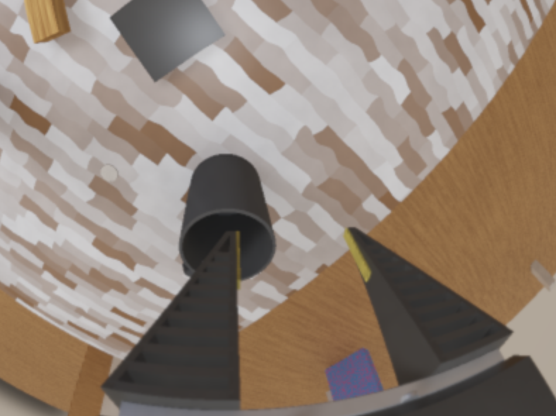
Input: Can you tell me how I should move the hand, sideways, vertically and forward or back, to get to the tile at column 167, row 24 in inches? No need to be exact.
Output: The move is 4 inches to the left, 4 inches up and 7 inches forward.
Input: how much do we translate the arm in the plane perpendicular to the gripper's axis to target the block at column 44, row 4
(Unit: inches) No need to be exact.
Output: Shift it 9 inches to the left and 6 inches up.
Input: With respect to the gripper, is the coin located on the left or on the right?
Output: My answer: left.
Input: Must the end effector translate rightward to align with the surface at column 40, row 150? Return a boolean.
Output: false
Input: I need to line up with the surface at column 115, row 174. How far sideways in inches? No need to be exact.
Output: Maybe 7 inches to the left.
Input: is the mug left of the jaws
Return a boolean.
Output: true
